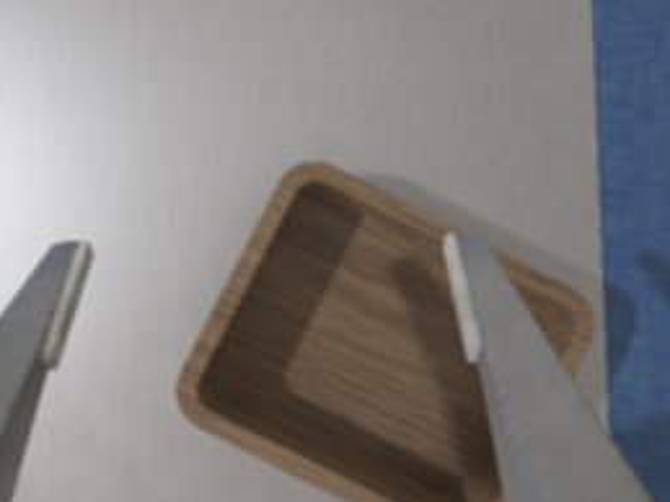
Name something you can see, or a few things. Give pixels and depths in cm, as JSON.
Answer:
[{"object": "tray", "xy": [363, 358], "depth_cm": 25.9}]

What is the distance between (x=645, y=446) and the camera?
0.274m

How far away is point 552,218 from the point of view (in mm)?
266

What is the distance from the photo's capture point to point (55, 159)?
0.250 metres

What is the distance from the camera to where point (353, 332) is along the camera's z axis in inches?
10.16

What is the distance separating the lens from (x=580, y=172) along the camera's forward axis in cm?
26.6

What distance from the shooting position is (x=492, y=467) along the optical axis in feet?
0.793

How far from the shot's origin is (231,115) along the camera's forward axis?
10.01 inches
